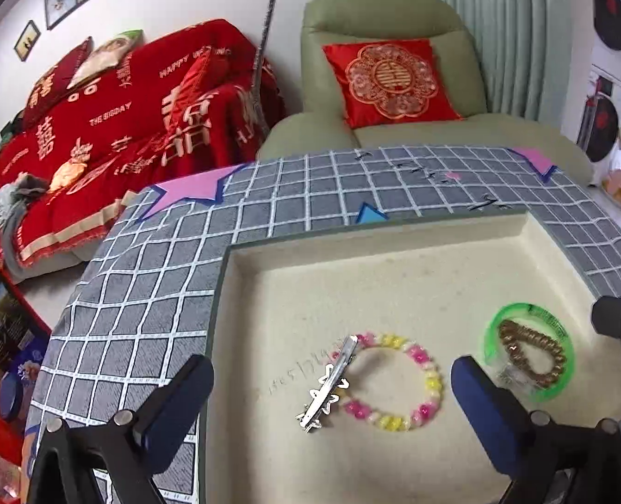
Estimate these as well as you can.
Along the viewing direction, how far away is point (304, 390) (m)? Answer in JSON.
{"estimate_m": 0.163}
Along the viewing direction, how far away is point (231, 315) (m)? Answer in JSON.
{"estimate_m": 0.202}
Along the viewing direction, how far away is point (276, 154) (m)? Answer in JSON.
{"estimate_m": 0.610}
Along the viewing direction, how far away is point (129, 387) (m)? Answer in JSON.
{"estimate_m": 0.178}
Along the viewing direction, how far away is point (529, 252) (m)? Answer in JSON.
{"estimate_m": 0.222}
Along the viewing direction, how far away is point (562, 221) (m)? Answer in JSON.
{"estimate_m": 0.256}
